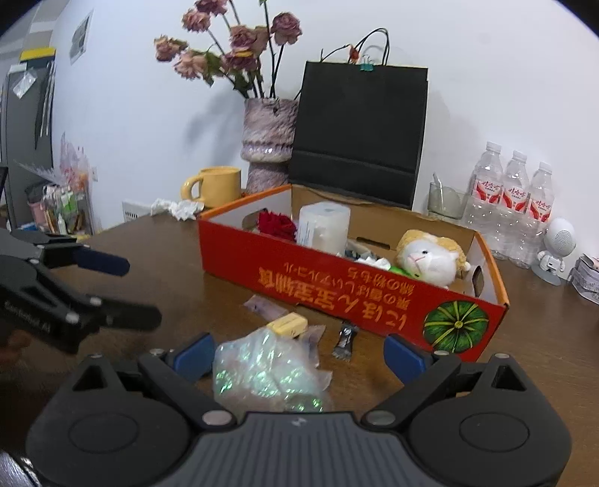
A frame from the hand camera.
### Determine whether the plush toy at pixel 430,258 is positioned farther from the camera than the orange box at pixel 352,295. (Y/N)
Y

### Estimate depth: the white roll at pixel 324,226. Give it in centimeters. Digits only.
30.5

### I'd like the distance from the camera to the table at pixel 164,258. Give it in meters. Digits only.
0.364

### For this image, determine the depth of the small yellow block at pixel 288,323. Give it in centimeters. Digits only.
24.7

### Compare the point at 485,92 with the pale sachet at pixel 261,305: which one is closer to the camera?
pale sachet at pixel 261,305

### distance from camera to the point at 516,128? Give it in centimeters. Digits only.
39.4

